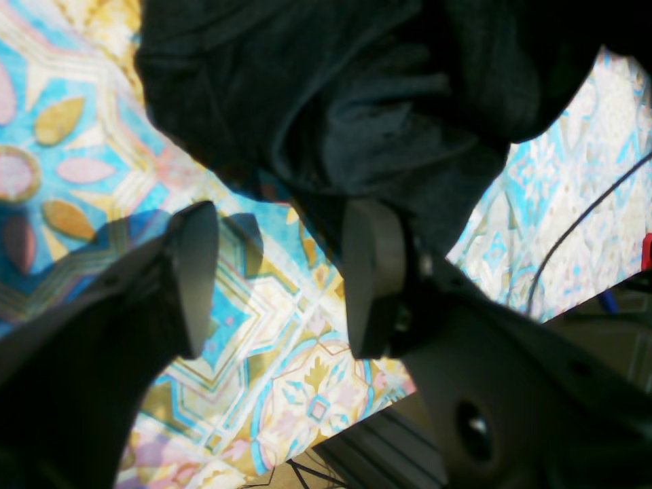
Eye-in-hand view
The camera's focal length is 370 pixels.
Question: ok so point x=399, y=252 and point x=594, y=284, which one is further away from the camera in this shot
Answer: point x=594, y=284

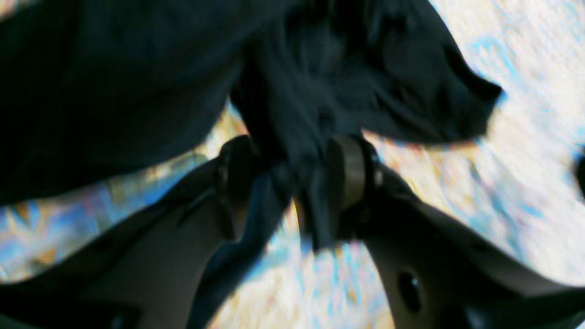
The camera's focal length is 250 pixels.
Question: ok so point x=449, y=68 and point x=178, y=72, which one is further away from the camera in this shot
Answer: point x=449, y=68

